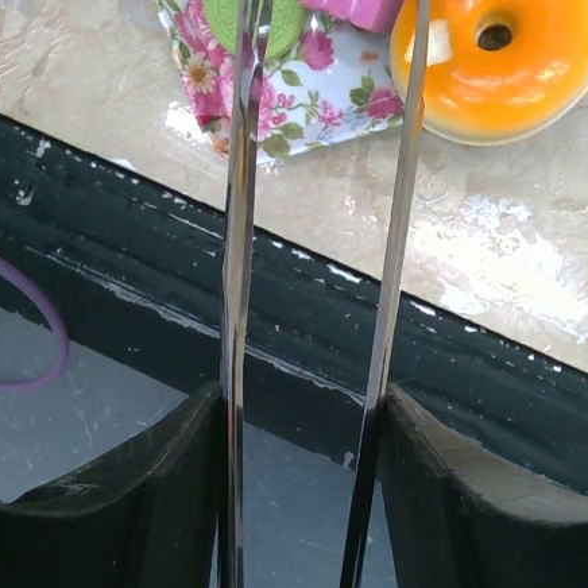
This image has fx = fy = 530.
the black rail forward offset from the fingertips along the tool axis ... 8.7 cm
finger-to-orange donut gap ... 13.0 cm
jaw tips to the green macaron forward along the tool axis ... 15.0 cm
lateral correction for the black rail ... right
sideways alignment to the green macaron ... left 0.8 cm
